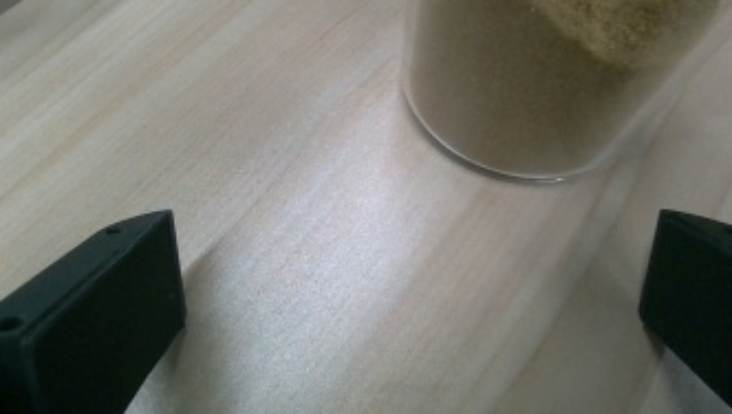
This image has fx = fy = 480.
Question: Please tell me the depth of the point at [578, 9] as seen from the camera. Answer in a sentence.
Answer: Along the camera's viewing axis, the point at [578, 9] is 8.3 cm out.

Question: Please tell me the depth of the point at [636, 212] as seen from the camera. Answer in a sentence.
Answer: Along the camera's viewing axis, the point at [636, 212] is 12.3 cm out.

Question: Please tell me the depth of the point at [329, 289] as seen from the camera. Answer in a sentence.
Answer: Along the camera's viewing axis, the point at [329, 289] is 12.4 cm out.

